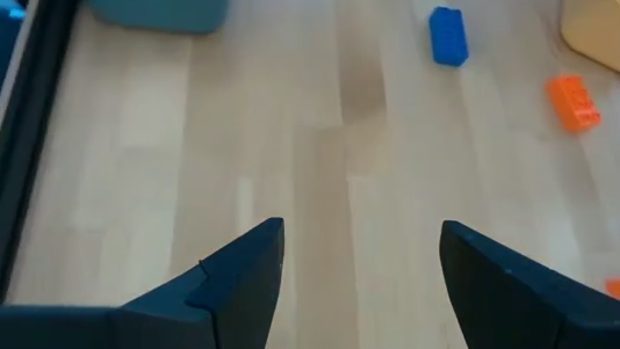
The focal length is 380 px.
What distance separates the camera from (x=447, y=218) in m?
0.340

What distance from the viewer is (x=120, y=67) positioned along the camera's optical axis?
1.098ft

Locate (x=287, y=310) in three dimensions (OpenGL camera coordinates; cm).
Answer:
(-1.7, -10.3, -28.7)

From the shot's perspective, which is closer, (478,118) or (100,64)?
(100,64)

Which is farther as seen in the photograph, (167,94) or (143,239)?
(167,94)

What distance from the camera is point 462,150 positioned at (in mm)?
372

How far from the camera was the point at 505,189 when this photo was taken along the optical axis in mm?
365

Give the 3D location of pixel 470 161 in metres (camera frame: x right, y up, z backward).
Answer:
(0.162, 0.013, -0.369)

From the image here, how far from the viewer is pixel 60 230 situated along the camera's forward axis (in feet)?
0.913

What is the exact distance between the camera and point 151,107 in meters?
0.327

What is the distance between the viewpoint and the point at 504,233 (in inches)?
13.63

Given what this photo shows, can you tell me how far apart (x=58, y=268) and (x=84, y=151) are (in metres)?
0.090

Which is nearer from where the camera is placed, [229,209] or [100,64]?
[229,209]

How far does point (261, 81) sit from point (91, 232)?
18.9 centimetres

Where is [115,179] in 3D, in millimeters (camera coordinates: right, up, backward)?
(-151, -4, -299)

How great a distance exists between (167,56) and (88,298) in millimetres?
212

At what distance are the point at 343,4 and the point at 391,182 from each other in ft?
0.702

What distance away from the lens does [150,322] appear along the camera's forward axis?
0.141 feet

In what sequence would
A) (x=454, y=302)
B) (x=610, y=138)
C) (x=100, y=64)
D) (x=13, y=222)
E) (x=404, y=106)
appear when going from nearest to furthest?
(x=454, y=302) < (x=13, y=222) < (x=100, y=64) < (x=404, y=106) < (x=610, y=138)

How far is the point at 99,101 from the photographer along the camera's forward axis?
0.320 m

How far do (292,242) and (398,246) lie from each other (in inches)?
3.65

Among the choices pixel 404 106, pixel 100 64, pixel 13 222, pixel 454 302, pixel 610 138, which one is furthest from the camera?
pixel 610 138

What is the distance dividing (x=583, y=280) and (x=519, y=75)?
0.233 metres
